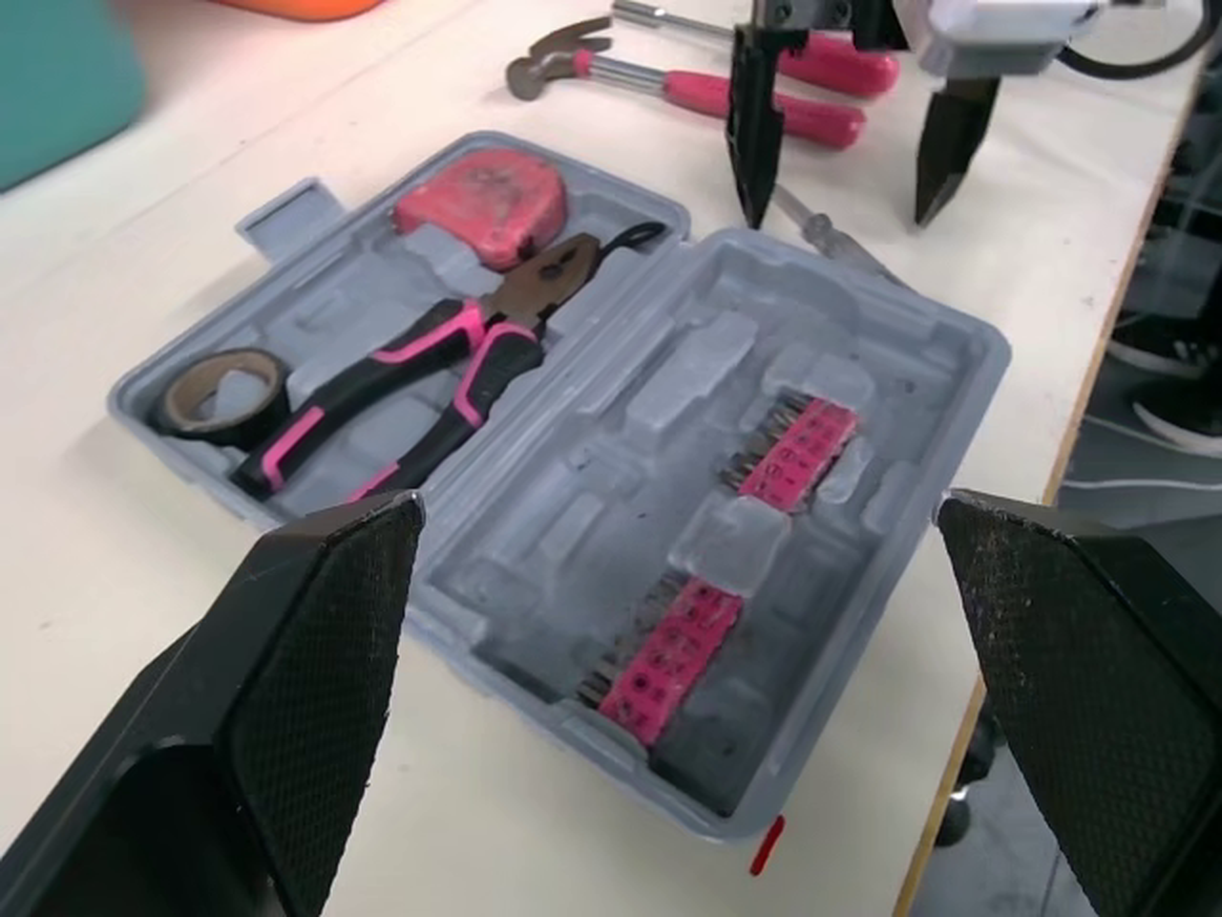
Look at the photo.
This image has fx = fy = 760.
- Swinging the camera right or left would put the dark tape roll farther from the centre of view. Which is it?
- Right.
- Would pulling the dark tape roll to the right bring it closer to the centre of the photo?
- Yes.
